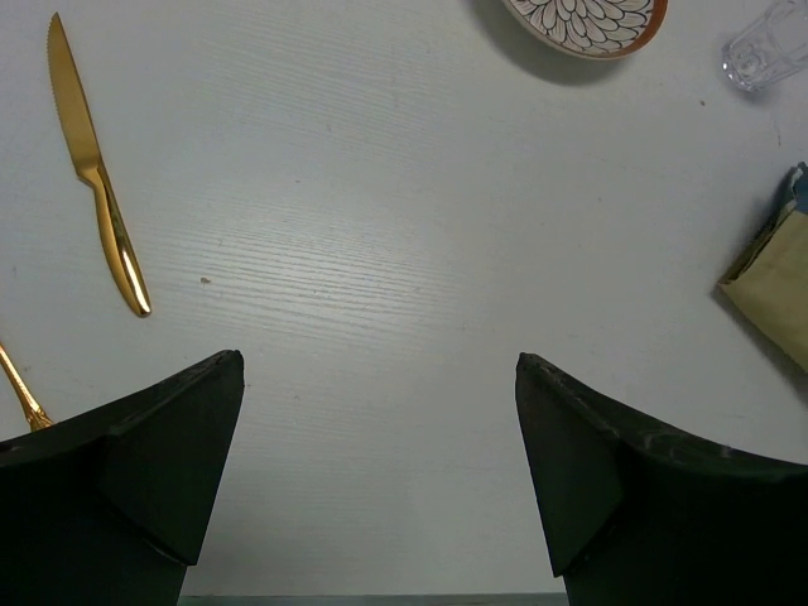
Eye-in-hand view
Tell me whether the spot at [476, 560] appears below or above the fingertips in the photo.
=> below
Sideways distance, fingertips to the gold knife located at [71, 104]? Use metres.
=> left 0.216 m
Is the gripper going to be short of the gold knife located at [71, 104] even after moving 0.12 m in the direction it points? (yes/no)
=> yes
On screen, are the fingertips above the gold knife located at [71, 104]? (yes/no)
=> no
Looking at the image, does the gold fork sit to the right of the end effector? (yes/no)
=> no
